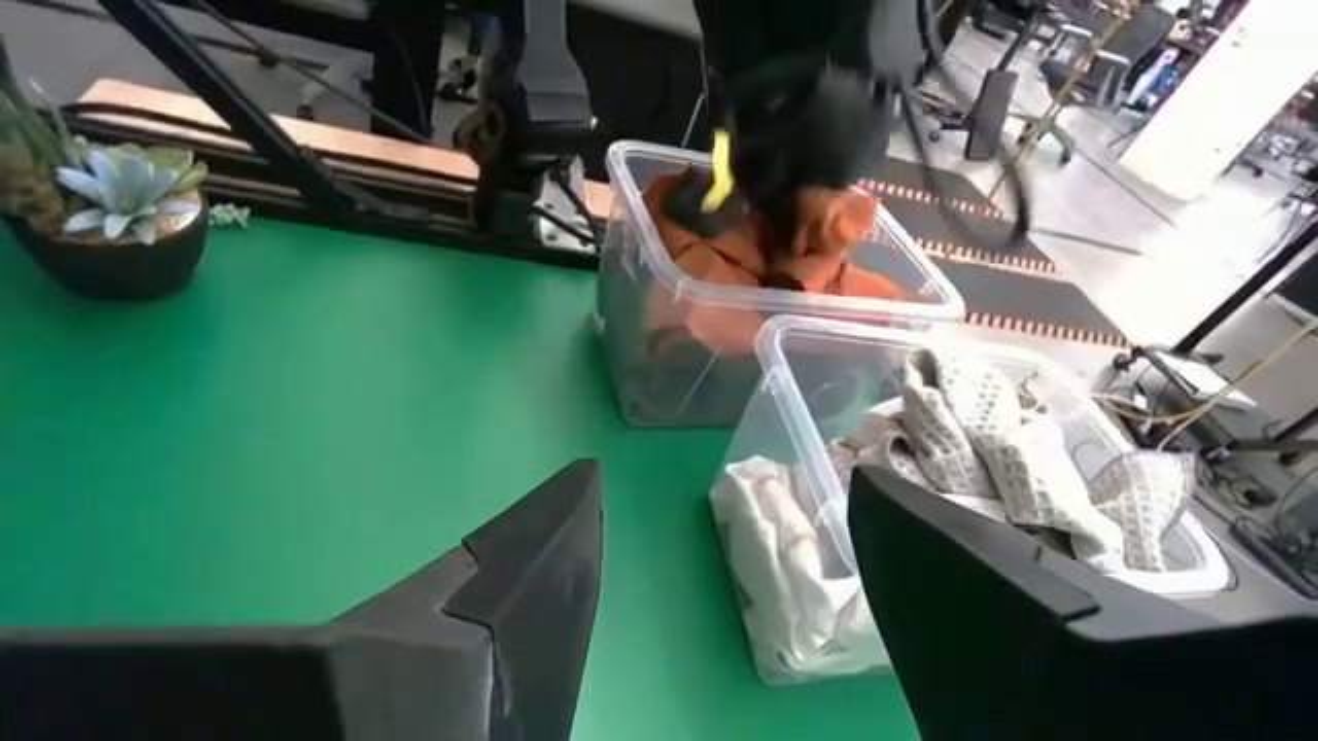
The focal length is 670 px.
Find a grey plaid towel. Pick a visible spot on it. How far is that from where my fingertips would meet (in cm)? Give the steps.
Where the fingertips would meet: pixel (729, 485), depth ≈ 10.9 cm
Grey plaid towel: pixel (973, 445), depth ≈ 32.4 cm
Forward = object depth - fingertip depth = 32.4 - 10.9 = 21.5 cm
Right of the fingertips ≈ 13.9 cm
Down from the fingertips ≈ 1.8 cm
Distance = √(forward² + right² + down²) = √(21.5² + 13.9² + 1.8²) = 25.7 cm
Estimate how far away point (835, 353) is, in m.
0.40
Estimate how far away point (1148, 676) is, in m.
0.05
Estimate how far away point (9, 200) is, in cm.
33.2
